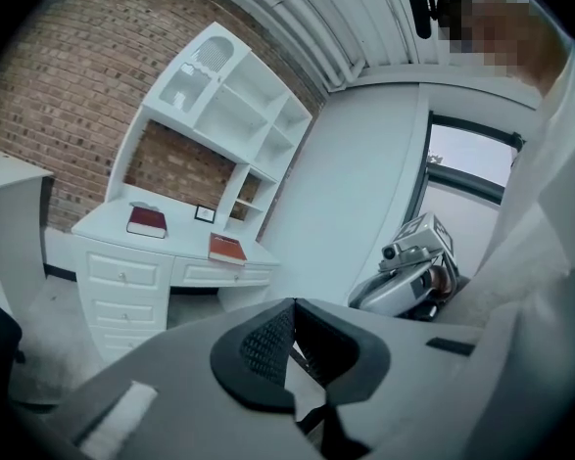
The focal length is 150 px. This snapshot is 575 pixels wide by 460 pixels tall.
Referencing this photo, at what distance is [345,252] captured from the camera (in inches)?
39.19

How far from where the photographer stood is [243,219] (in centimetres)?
132.4

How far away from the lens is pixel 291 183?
1432mm

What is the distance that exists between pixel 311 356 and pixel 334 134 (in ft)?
5.242

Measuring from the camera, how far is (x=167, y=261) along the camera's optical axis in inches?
18.83

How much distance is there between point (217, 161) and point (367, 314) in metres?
1.281

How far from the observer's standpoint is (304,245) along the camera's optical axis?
1.214 metres

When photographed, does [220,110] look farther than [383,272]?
Yes

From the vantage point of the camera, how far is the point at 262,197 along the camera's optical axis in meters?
1.219

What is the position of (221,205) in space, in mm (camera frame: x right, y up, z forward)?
(-498, 188, 1065)

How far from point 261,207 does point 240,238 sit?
31.3 cm

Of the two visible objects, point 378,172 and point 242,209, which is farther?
point 242,209

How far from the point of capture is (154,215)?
563 mm

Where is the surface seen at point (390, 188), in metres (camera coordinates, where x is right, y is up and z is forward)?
(0.704, 0.285, 0.870)

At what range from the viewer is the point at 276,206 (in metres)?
1.493

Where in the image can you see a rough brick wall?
(63, 84)

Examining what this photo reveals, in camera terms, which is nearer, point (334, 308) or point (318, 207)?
point (334, 308)

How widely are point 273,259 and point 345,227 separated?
55.5 centimetres
